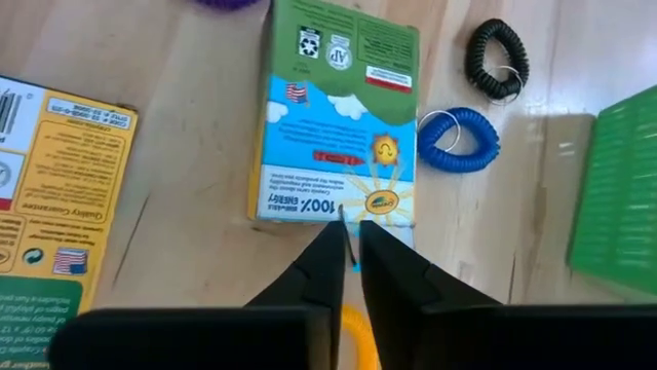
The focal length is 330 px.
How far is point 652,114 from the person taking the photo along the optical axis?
214 millimetres

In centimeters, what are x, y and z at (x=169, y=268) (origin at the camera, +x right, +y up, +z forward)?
(-6.5, -3.5, 13.8)

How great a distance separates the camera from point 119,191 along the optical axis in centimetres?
12.6

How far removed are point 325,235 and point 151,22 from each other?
124mm

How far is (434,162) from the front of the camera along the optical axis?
0.185 metres

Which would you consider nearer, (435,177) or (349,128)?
(349,128)

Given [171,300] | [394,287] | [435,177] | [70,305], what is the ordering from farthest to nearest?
[435,177], [171,300], [70,305], [394,287]

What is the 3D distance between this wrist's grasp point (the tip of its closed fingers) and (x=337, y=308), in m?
0.040

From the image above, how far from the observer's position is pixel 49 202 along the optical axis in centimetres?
11.6

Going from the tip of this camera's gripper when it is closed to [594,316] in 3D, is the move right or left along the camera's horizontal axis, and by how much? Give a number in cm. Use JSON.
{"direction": "right", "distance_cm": 1.8}

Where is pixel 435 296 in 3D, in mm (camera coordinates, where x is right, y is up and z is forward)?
(20, -21, 61)

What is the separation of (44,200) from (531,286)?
0.259 m

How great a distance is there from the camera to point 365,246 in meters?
0.097

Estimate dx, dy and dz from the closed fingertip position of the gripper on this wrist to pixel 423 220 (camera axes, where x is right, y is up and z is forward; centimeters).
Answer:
(4.4, -0.2, 7.8)

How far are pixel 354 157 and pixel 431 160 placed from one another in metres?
0.061

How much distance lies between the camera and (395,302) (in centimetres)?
7.1

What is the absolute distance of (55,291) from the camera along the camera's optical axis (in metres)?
0.115

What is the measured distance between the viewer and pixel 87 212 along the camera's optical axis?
0.396 feet

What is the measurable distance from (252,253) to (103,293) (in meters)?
0.059

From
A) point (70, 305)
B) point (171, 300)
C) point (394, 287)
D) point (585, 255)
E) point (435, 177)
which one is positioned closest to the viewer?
point (394, 287)

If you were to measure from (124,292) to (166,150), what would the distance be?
0.059 m

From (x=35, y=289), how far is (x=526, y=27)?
1.010 ft

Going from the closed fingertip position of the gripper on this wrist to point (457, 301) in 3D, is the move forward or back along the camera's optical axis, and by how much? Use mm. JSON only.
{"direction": "back", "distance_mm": 50}

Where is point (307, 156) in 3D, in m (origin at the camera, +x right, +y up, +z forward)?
(-0.008, 0.011, 0.135)

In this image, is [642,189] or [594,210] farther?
[594,210]

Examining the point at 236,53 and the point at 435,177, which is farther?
the point at 435,177

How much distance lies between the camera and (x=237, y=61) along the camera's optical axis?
15.6 cm
